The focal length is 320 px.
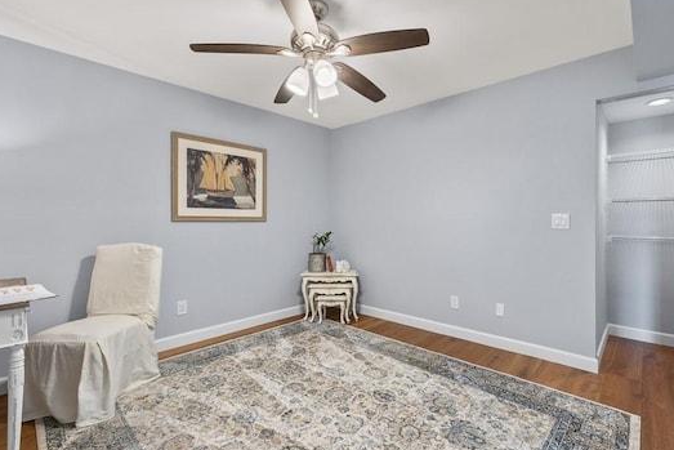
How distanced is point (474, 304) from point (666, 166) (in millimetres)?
2244

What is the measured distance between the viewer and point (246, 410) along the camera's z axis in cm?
205

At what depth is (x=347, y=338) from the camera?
3.16 meters

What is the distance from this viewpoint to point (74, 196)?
8.58 ft

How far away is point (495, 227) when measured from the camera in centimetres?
281

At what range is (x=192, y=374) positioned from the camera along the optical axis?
2.54m

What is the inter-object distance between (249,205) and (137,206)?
3.30 ft

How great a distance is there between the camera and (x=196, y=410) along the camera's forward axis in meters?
2.07

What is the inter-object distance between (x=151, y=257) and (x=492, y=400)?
260 centimetres

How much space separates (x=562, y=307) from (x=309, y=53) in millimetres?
2627

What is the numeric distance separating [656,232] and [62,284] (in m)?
5.11

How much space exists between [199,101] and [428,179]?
7.83 ft

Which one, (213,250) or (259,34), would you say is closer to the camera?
(259,34)

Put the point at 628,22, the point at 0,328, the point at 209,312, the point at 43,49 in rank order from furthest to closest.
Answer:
the point at 209,312 > the point at 43,49 > the point at 628,22 > the point at 0,328

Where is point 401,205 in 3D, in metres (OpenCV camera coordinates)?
(0.75, -0.22, 3.59)

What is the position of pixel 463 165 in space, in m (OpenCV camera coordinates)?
(1.24, -0.58, 3.03)

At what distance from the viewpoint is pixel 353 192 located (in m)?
4.10

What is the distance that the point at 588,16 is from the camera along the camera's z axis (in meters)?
1.79

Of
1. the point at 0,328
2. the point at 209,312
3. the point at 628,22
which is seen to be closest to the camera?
the point at 0,328

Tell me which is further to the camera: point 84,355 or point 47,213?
point 47,213

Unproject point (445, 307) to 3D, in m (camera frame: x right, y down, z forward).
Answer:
(1.12, 0.83, 3.22)

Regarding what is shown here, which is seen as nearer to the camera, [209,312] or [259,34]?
[259,34]

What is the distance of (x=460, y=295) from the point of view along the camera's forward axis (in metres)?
3.09
